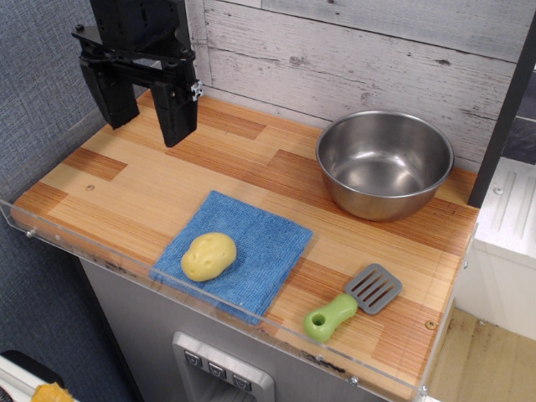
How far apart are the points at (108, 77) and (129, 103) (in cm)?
2.9
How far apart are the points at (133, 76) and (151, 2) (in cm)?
4.9
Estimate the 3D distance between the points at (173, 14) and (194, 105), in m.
0.059
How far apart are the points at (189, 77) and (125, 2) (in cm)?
5.5
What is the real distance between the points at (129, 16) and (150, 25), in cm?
1.8
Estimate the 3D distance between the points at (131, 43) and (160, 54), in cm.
2.0
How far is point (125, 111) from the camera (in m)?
0.373
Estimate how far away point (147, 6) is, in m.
0.308
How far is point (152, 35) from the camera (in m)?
0.318
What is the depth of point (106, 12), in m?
0.301
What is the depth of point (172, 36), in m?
0.324
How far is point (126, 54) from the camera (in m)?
0.313
